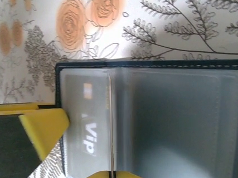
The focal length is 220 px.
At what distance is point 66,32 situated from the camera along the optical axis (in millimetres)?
182

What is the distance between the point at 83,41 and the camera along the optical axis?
0.550 feet

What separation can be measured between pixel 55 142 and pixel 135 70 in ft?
0.263

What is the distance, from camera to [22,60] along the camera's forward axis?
9.68 inches

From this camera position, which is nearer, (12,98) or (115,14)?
(115,14)

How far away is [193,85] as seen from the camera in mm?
103

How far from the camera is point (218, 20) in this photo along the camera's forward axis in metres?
0.101

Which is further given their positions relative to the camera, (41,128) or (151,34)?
(41,128)

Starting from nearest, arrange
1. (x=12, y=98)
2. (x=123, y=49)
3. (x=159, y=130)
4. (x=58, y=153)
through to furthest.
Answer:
(x=159, y=130)
(x=123, y=49)
(x=58, y=153)
(x=12, y=98)

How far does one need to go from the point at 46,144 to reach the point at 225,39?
0.412 feet

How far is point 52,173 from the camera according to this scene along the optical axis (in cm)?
22.9

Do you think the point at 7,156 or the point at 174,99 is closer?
the point at 174,99

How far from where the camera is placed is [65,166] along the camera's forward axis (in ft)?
0.614

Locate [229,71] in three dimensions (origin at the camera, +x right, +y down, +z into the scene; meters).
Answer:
(0.046, -0.007, 0.093)

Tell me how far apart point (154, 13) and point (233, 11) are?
4.0 centimetres

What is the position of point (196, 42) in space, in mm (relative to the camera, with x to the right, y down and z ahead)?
(38, -23, 108)

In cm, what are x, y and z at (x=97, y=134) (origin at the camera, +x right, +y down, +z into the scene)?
(-1.5, 3.2, 15.2)

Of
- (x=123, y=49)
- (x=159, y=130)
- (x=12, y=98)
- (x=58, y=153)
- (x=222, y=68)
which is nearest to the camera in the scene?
(x=222, y=68)

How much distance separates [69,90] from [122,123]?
57 mm

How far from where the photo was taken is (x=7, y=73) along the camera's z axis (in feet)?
0.927

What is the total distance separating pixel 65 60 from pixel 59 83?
22 mm

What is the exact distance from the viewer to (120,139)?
5.44 inches
